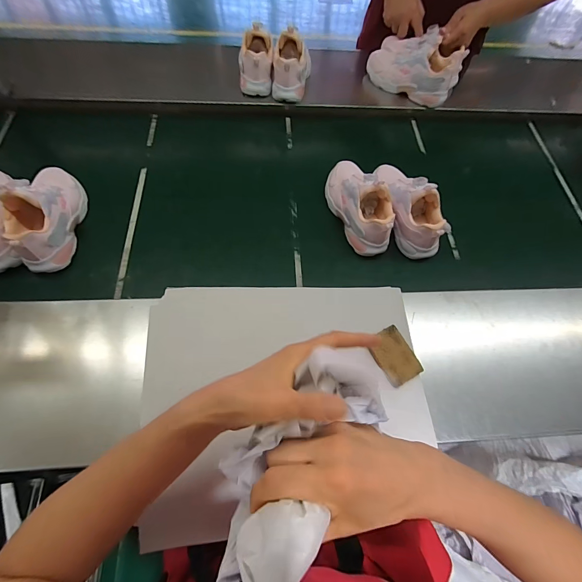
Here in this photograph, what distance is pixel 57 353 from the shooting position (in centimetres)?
100.1

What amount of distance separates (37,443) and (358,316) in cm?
112.8

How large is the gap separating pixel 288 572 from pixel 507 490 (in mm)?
206

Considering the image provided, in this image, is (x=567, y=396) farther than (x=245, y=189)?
No

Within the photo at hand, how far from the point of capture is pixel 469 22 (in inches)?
27.30

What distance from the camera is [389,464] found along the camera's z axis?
0.721 ft

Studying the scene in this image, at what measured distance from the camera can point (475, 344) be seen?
0.506 meters

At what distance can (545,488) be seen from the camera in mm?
577

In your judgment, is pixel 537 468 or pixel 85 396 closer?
pixel 537 468

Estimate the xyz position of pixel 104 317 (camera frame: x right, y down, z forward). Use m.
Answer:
(-0.637, 0.091, 1.072)

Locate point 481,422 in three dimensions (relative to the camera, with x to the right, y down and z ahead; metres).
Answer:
(0.278, 0.193, 0.460)

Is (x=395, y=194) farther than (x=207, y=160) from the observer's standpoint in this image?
No

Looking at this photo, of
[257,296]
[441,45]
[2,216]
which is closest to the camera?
[257,296]

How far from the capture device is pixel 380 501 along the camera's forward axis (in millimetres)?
208

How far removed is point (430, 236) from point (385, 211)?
0.307ft

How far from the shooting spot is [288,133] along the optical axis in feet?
2.439

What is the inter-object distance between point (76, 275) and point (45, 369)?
2.065 feet

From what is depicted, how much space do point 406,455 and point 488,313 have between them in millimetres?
403

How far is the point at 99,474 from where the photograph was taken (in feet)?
0.863

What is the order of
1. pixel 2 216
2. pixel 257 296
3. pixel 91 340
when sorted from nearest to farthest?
pixel 257 296, pixel 2 216, pixel 91 340

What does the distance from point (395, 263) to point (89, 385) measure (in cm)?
107.7

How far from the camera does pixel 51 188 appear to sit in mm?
547

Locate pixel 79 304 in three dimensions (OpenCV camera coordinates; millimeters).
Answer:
(-682, 43, 1011)
